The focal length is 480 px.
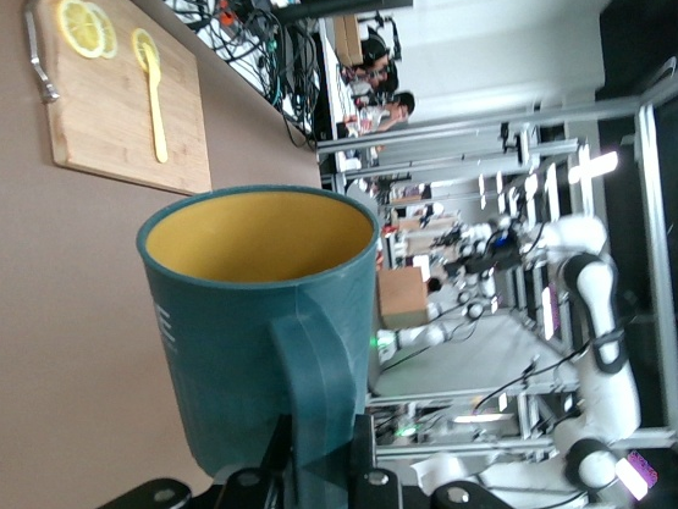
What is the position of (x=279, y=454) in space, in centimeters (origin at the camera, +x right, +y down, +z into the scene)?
(-1.7, 5.6, 13.2)

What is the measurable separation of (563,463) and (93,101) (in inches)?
41.81

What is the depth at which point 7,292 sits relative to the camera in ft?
1.347

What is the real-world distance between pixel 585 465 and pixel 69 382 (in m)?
0.926

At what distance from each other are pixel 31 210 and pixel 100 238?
0.096 meters

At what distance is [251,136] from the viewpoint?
1.089 metres

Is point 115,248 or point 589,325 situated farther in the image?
point 589,325

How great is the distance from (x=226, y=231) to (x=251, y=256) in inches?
0.60

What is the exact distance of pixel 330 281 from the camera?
12.7cm

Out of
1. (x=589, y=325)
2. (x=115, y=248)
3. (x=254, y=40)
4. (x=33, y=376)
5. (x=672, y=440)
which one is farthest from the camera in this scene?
(x=672, y=440)

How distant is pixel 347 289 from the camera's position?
5.20 inches

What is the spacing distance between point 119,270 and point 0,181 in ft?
0.559

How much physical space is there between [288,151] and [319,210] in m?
1.247

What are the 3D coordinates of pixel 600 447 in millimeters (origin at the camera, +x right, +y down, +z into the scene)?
(531, 392, 930)

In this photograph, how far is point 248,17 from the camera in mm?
1031

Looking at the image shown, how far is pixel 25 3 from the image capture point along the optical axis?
47.1 centimetres

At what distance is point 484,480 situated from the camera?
39.14 inches

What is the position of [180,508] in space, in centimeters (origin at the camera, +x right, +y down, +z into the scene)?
(-3.6, 5.8, 10.7)

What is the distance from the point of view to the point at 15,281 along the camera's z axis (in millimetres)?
419

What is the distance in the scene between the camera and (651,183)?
1.564 metres

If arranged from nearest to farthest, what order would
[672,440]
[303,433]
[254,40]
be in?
[303,433] → [254,40] → [672,440]

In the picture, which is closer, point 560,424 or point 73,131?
point 73,131
